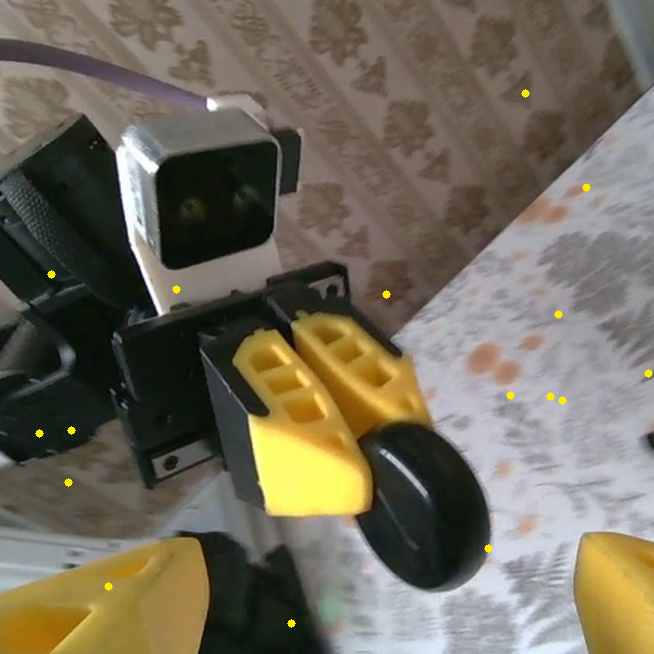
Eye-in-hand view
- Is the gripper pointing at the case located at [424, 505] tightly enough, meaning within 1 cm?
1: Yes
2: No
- 2: No
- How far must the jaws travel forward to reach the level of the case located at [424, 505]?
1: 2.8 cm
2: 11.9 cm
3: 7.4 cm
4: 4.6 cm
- 4: 4.6 cm
